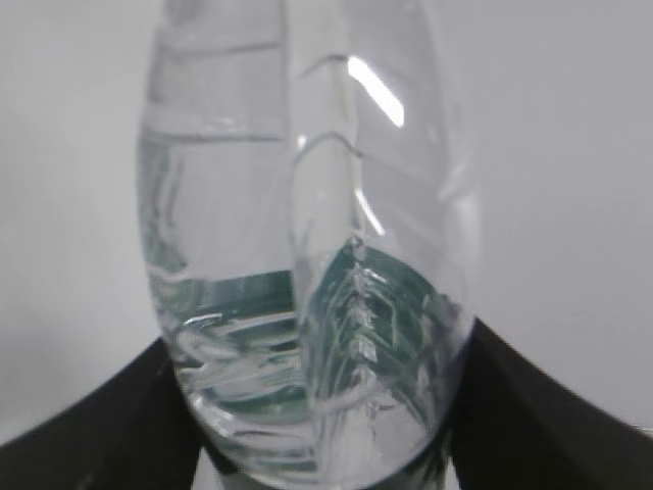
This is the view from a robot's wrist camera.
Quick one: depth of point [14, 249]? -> 21.1 cm
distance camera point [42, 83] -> 22.7 cm
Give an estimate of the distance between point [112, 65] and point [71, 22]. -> 3.5 cm
